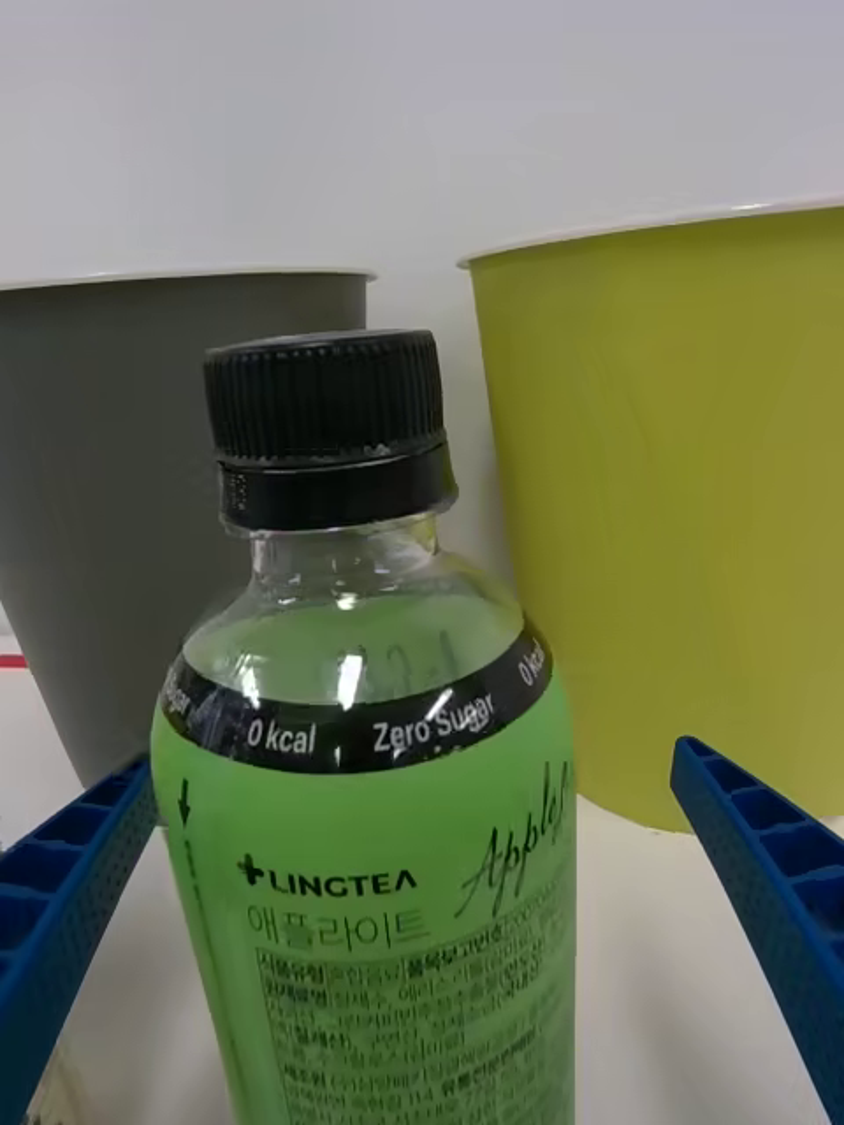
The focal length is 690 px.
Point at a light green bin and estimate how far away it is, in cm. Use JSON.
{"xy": [705, 494], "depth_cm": 22.1}
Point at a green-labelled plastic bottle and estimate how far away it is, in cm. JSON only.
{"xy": [377, 809], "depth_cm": 7.7}
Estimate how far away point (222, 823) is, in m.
0.080
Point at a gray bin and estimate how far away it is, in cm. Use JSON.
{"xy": [123, 477], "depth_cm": 23.4}
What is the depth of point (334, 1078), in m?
0.090
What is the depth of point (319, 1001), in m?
0.085
